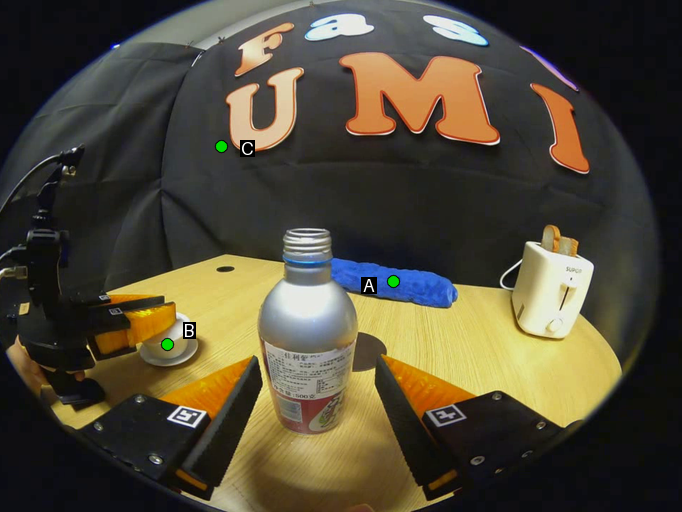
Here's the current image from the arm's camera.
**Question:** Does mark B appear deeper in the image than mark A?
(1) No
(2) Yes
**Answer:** (1) No

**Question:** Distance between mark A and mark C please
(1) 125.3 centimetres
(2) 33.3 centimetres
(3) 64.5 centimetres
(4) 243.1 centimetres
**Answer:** (3) 64.5 centimetres

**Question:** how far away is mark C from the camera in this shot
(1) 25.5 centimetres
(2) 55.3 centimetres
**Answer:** (2) 55.3 centimetres

